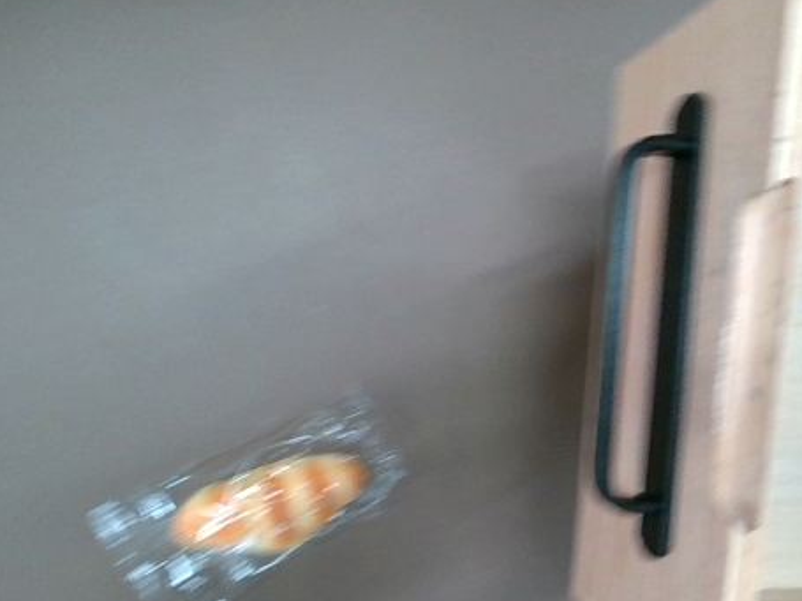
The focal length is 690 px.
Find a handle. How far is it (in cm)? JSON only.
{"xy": [681, 147], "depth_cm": 29.2}
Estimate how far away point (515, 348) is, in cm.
53.8
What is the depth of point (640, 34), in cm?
53.2
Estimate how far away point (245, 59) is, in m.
0.464
